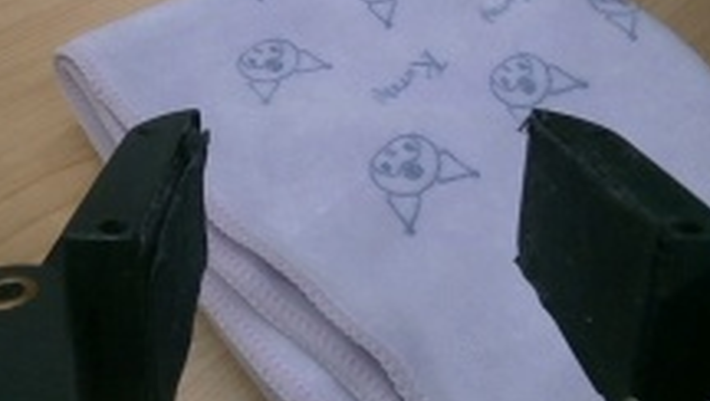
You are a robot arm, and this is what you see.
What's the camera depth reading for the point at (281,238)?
I'd estimate 18.6 cm.

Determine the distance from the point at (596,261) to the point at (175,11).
About 17.8 cm, straight-line.

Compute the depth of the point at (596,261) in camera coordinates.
Around 8.6 cm.

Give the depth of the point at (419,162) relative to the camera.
I'd estimate 20.4 cm.

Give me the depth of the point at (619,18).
Approximately 23.9 cm.

